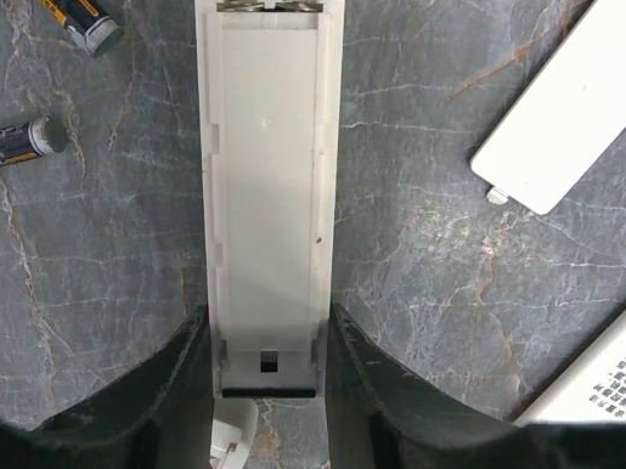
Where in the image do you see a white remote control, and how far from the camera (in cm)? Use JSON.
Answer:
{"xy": [270, 175], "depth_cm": 11.2}

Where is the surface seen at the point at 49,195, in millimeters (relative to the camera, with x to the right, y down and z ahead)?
(-74, -11, 143)

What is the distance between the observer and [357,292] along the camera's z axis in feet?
0.49

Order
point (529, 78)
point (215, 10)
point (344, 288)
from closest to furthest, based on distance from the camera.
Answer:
point (215, 10) < point (529, 78) < point (344, 288)

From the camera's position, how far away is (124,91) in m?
0.13

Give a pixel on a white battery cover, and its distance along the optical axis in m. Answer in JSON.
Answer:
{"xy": [610, 78], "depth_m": 0.122}

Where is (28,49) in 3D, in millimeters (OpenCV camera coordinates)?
(-72, -47, 129)

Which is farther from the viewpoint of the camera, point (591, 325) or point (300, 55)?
point (591, 325)

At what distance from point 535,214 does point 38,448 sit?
12.8cm

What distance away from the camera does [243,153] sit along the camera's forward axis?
0.11 meters

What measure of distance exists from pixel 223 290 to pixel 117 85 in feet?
0.19

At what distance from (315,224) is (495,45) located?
58 millimetres

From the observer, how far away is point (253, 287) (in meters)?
0.12

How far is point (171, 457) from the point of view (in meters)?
0.08

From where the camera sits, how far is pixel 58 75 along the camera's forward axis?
131 mm

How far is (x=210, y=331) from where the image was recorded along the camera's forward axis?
0.12 meters

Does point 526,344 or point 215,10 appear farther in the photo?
point 526,344

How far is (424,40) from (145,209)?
8.3 centimetres

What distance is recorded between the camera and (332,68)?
0.11 metres
